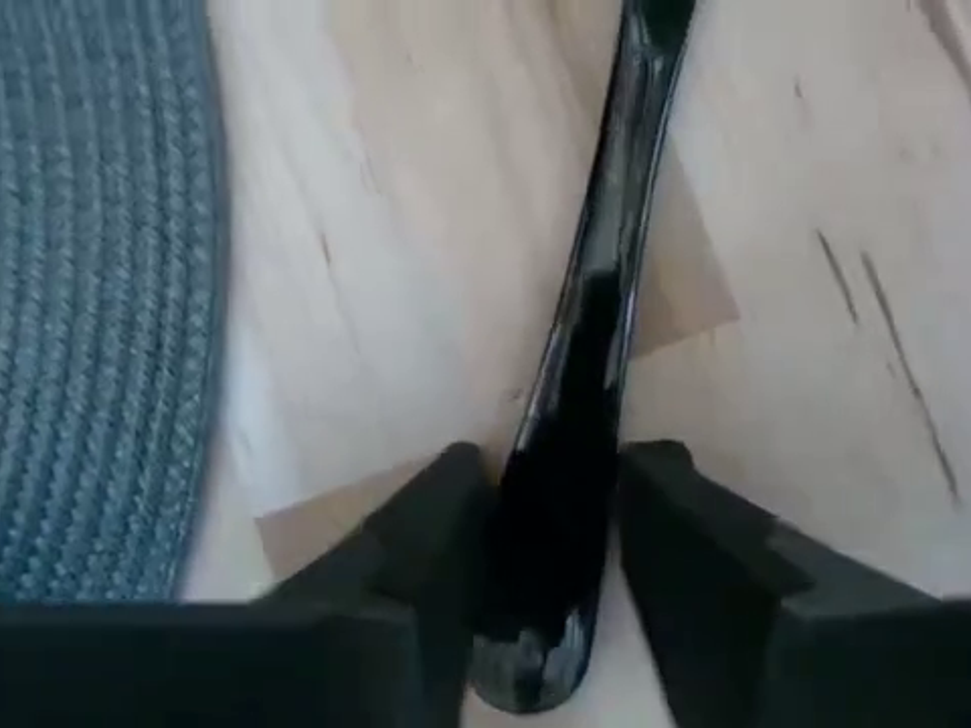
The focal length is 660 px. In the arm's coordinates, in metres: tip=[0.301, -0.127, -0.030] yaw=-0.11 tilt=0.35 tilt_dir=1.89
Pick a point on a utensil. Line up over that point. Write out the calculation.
Utensil: at (642, 81)
Where the gripper would land: (547, 477)
Offset right in the image ~ 0.014 m
Offset up in the image ~ 0.059 m
Image right, in the arm's axes = (cos(yaw), sin(yaw)) = (cos(-0.11), sin(-0.11)) = (0.994, -0.110)
Image up, in the arm's axes = (-sin(yaw), cos(yaw)) = (0.110, 0.994)
Move = offset right * image right + offset up * image up = 0.014 * (0.994, -0.110) + 0.059 * (0.110, 0.994) = (0.020, 0.057) m
Goal = tip + move = (0.301, -0.127) + (0.020, 0.057) = (0.321, -0.070) m
Distance to move = sqrt(0.020**2 + 0.057**2) = 0.060 m
Lined up before moving (within 0.02 m)? 0.060 >= 0.02, so no
